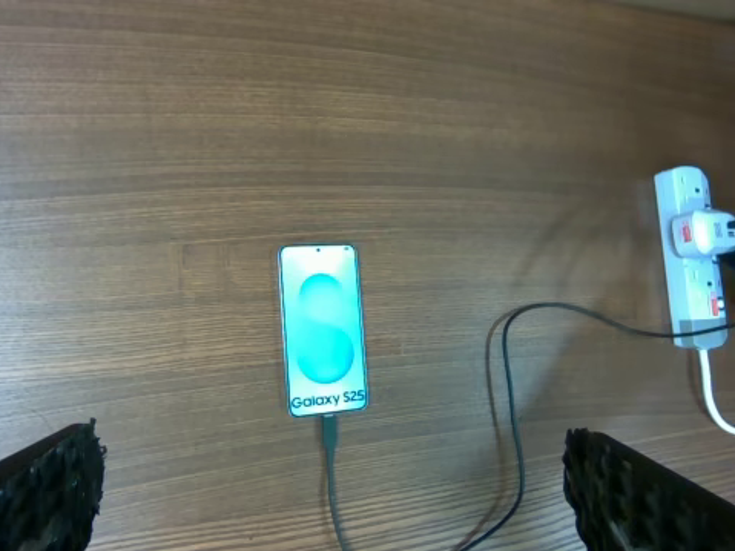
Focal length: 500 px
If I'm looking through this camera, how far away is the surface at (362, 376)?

43.8 cm

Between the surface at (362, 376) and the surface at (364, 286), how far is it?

8.1 cm

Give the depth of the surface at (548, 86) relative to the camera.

56.2 cm

